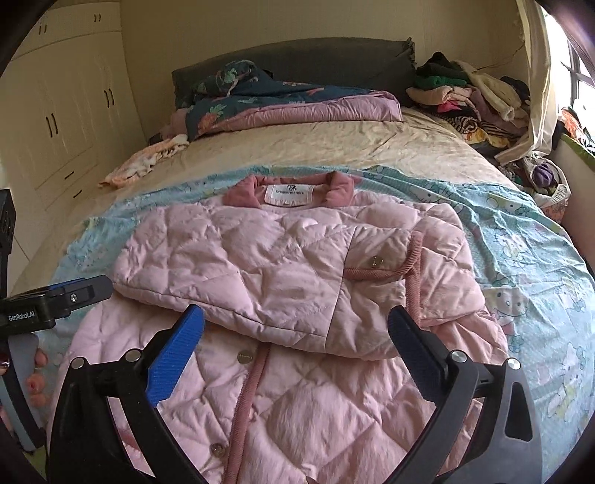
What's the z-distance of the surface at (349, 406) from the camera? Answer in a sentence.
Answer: The z-distance from the camera to the surface at (349, 406) is 145 millimeters.
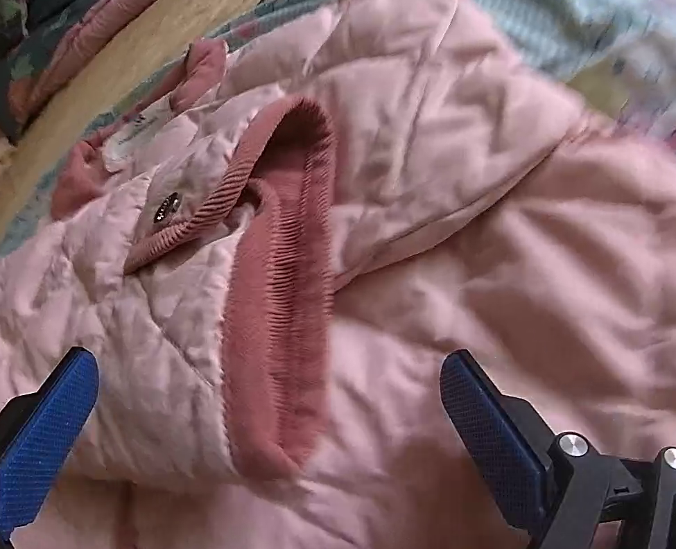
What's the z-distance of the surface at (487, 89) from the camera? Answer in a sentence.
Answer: The z-distance from the camera to the surface at (487, 89) is 154 millimeters.
